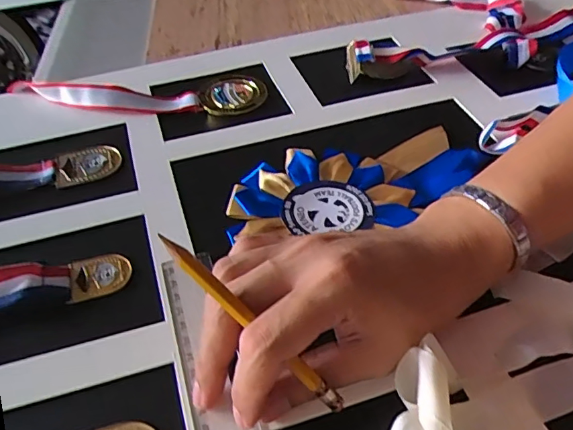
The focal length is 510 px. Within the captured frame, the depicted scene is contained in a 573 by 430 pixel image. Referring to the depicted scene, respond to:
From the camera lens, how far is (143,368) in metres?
0.26

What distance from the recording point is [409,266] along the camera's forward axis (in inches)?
9.09

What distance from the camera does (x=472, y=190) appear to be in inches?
10.90

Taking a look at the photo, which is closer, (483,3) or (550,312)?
(550,312)

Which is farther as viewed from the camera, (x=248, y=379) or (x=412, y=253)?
(x=412, y=253)

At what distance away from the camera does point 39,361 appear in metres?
0.26

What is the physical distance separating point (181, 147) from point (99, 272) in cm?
12.4

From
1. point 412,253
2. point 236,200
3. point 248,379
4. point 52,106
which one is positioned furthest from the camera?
point 52,106

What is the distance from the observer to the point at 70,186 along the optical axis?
0.36 m

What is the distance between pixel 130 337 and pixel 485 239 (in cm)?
19.2

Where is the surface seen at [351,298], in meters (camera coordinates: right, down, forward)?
(0.027, 0.035, 0.214)

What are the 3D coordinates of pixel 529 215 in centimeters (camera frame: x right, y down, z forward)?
(12.6, 0.0, 26.4)

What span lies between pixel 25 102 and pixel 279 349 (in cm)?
36.2

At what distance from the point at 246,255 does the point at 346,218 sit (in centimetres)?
10.4

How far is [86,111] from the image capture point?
1.394 feet

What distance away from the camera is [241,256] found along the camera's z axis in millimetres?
244

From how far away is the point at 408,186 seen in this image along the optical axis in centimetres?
34.8

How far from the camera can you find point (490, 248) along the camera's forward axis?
0.26 metres

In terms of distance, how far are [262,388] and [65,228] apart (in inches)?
7.62

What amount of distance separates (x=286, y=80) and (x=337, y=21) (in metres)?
0.09

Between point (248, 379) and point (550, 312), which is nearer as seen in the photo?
point (248, 379)

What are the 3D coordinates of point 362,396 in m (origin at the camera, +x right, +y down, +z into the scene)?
(0.037, 0.087, 0.245)

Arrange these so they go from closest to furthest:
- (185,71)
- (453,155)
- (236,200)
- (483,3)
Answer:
(236,200) → (453,155) → (185,71) → (483,3)
